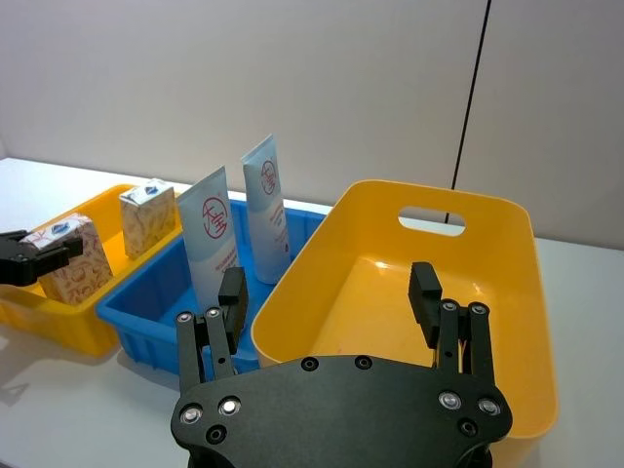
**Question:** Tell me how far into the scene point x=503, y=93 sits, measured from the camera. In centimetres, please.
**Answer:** Measured from the camera, point x=503, y=93 is 45.3 centimetres away.

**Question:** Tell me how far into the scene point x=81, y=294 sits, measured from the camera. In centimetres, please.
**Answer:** Measured from the camera, point x=81, y=294 is 38.7 centimetres away.

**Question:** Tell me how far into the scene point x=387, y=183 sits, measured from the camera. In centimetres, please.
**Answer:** Measured from the camera, point x=387, y=183 is 43.3 centimetres away.

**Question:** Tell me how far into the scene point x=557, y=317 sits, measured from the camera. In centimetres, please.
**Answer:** Measured from the camera, point x=557, y=317 is 41.4 centimetres away.

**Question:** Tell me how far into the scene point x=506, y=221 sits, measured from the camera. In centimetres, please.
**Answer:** Measured from the camera, point x=506, y=221 is 38.3 centimetres away.

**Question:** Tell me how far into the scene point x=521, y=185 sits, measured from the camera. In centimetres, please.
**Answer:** Measured from the camera, point x=521, y=185 is 50.0 centimetres away.

